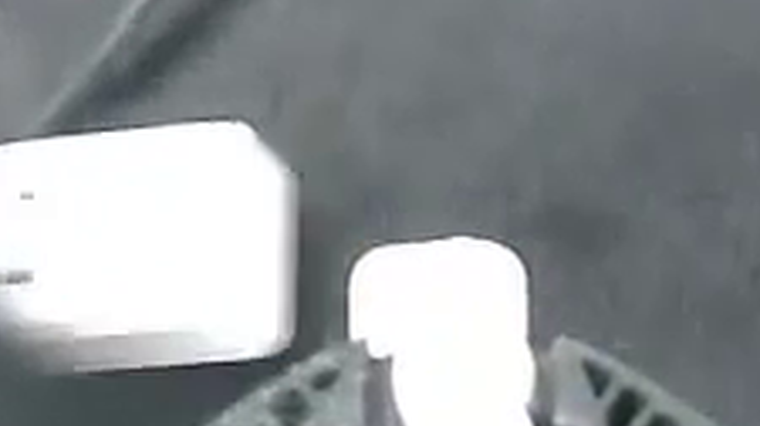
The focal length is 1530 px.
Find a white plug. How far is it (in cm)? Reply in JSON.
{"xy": [136, 248], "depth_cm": 20.6}
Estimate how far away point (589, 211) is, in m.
0.21
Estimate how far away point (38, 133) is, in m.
0.22
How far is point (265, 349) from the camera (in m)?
0.21
